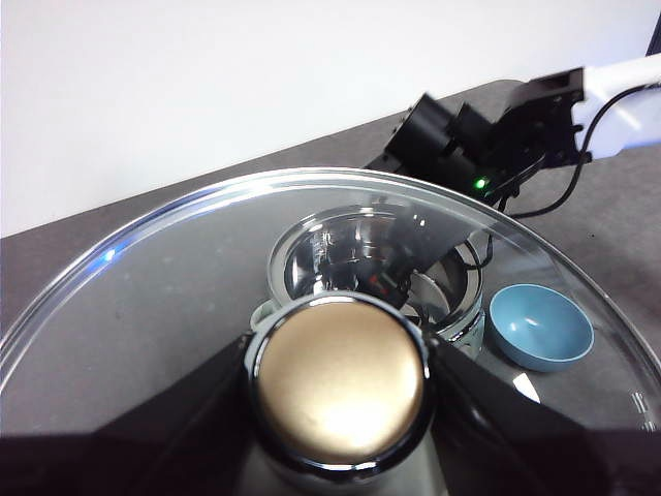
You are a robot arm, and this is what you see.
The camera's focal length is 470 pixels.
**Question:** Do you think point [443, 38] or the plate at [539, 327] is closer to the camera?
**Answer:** the plate at [539, 327]

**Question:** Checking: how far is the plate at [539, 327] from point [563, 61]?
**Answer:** roughly 39.4 in

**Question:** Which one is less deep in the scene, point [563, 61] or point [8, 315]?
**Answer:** point [8, 315]

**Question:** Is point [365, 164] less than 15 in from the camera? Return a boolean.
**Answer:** false

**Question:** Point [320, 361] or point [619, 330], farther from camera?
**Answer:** point [619, 330]

